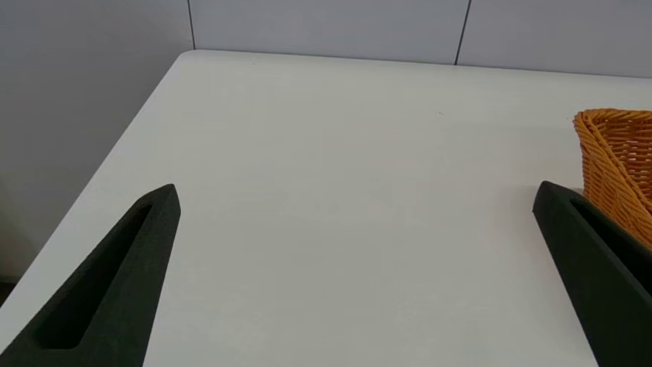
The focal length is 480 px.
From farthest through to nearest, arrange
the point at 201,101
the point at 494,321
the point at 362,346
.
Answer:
the point at 201,101
the point at 494,321
the point at 362,346

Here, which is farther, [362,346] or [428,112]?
[428,112]

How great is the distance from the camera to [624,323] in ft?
0.283

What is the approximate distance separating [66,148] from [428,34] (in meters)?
0.663

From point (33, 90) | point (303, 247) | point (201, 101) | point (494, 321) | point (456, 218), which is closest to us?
point (494, 321)

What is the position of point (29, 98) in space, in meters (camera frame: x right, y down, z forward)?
(-0.503, -0.144, 0.813)

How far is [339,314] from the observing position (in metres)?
0.352

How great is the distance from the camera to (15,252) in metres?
1.087

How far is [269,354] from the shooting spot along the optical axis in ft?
1.053

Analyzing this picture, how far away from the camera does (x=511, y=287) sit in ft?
1.257

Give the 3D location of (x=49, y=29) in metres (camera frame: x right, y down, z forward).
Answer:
(-0.418, -0.233, 0.734)

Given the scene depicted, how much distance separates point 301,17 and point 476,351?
0.533 meters

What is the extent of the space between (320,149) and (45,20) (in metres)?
0.503

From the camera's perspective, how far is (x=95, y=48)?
0.748 meters

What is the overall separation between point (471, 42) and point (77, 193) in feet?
2.542

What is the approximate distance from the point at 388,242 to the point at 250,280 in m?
0.126

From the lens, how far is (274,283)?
372mm

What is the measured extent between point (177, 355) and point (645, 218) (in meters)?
0.336

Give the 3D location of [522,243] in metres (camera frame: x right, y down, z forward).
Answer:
(0.179, 0.055, 0.426)

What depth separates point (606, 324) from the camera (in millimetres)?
92

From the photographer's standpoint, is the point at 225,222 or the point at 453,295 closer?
the point at 453,295

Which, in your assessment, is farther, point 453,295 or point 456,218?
point 456,218

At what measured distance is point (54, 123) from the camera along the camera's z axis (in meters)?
0.840
